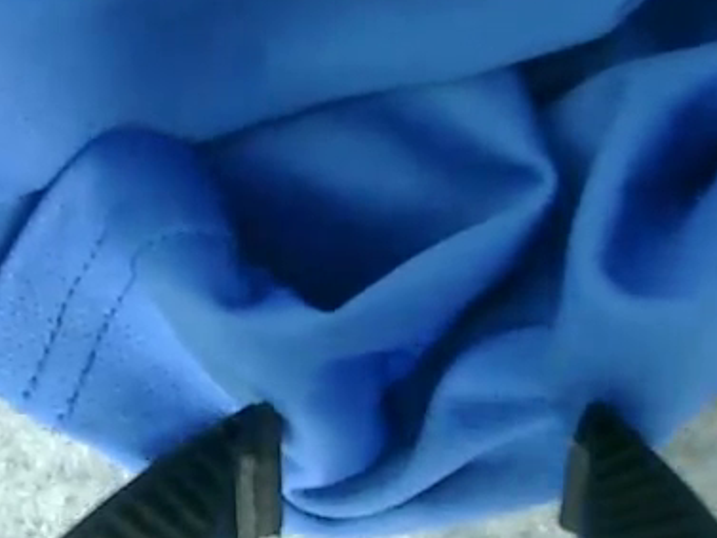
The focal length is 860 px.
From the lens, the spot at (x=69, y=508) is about 14.9 centimeters away.
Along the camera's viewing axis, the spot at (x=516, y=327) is 12.3 centimeters out.
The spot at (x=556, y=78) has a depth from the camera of 11.8 centimeters.
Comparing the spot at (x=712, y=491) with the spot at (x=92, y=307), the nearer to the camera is the spot at (x=92, y=307).
